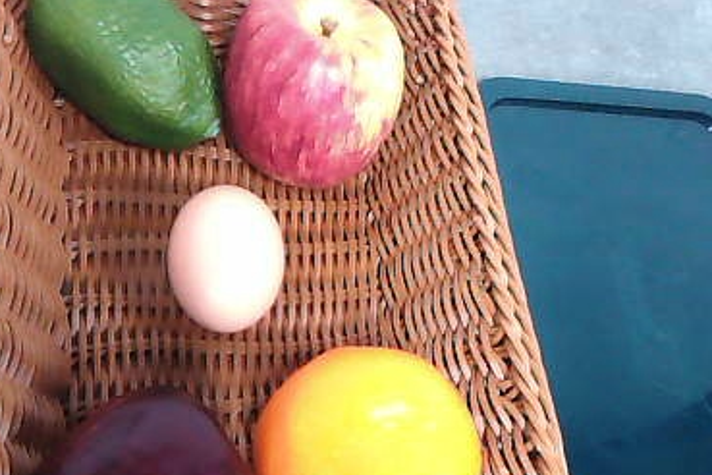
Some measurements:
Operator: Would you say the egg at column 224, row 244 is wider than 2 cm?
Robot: Yes
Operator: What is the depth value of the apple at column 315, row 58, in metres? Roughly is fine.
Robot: Approximately 0.32 m.
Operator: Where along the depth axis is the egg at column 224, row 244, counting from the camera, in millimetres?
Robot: About 315 mm from the camera.
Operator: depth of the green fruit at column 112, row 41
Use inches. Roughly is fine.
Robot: 13 in, roughly.
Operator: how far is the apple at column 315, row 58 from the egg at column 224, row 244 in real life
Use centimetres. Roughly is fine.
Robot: Just about 8 cm.
